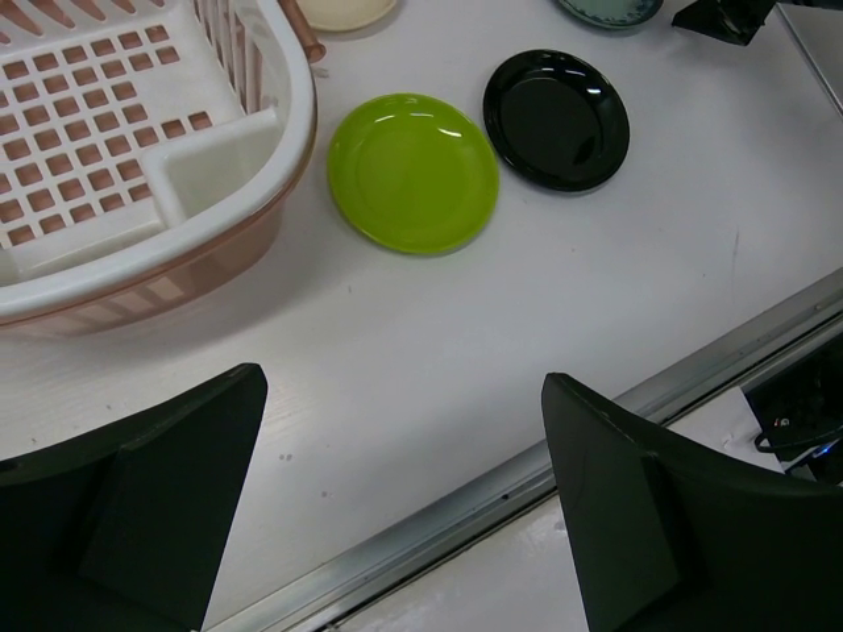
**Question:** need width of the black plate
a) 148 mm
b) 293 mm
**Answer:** a

